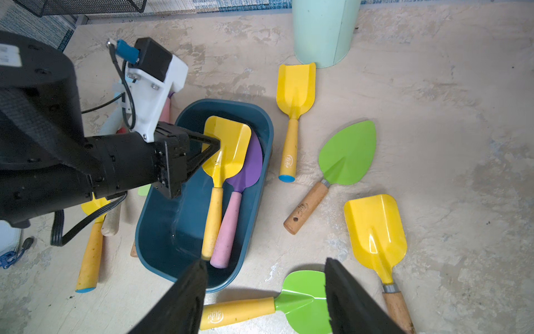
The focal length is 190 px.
Question: For the yellow handle at (230, 312) to stay on its side of the gripper but get farther away, must it move left or right in the camera's view?
A: left
B: right
Answer: A

Question: After rotating the image 180 degrees, would the wooden handle at (304, 209) be shown higher than the yellow handle at (230, 312)?
A: no
B: yes
Answer: A

Question: Printing this photo line by line beginning at the top, would the yellow shovel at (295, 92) start printing later than the wooden handle at (304, 209)?
A: yes
B: no
Answer: B

